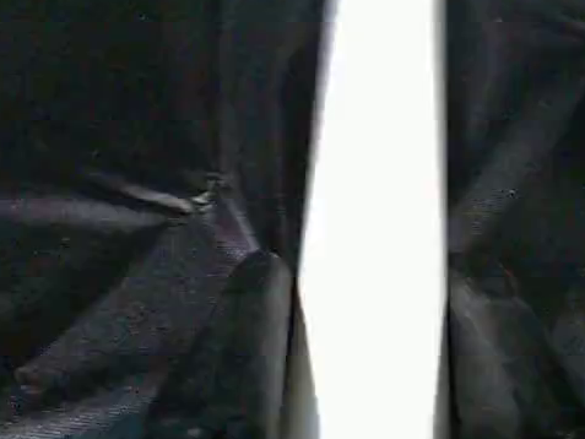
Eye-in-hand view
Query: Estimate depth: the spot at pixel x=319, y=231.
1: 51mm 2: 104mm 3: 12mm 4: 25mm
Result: 2: 104mm
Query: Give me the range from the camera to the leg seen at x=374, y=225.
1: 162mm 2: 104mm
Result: 2: 104mm
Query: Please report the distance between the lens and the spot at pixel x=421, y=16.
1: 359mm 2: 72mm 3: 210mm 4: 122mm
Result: 4: 122mm
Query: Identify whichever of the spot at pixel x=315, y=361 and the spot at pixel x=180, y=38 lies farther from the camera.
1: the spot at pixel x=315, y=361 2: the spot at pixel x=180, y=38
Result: 2: the spot at pixel x=180, y=38
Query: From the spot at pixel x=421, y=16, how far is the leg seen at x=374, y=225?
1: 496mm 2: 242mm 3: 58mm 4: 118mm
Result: 3: 58mm
